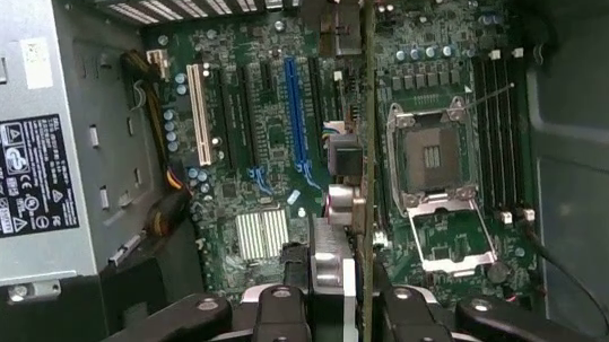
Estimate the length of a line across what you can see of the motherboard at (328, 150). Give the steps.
Physical size ~ 31.2 cm
Edge pixels: (175, 170), (527, 126)
Size in the image = sqrt((527 - 175)**2 + (170 - 126)**2) = 355 px
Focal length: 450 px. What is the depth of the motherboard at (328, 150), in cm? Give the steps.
Depth = focal length * physical size / size in the image = 450 * 31.2 / 355 = 39.5 cm
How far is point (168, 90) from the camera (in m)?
0.39
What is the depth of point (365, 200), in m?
0.12
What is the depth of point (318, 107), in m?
0.38
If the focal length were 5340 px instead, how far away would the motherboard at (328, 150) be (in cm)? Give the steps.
Depth = focal length * physical size / size in the image = 5340 * 31.2 / 355 = 469.3 cm
